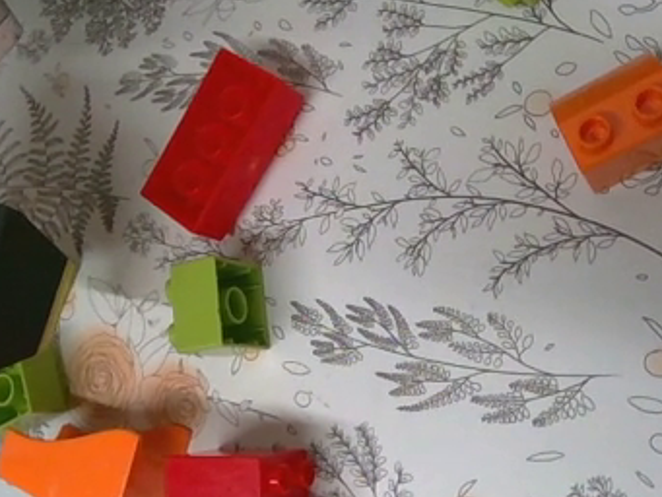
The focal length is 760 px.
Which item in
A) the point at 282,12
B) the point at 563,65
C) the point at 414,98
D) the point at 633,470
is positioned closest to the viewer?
the point at 633,470

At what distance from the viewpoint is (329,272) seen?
0.27 metres

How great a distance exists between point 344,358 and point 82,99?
0.578 feet

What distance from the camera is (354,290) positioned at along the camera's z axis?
0.877 feet

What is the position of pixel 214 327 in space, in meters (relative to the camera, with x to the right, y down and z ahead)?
(-0.039, 0.026, 0.253)

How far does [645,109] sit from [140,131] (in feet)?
0.67

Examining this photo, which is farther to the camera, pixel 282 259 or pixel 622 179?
pixel 282 259

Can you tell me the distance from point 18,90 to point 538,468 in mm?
290

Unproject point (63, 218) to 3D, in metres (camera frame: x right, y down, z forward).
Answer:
(-0.120, -0.013, 0.336)

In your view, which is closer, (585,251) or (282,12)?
(585,251)

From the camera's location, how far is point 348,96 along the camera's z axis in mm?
280

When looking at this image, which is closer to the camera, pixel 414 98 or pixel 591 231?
pixel 591 231

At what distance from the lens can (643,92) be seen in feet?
0.68

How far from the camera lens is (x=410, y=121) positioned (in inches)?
10.54

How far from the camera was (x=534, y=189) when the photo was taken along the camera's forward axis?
24.5 centimetres

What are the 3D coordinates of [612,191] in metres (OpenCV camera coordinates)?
(0.086, -0.018, 0.234)

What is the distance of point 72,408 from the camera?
0.32 metres

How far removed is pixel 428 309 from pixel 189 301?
3.19 inches

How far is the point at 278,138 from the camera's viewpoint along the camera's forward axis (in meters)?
0.28

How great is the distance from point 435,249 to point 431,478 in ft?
0.25

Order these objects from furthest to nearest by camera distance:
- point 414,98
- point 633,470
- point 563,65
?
1. point 414,98
2. point 563,65
3. point 633,470

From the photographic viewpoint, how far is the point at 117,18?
34.0 cm

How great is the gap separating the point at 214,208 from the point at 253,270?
0.090ft
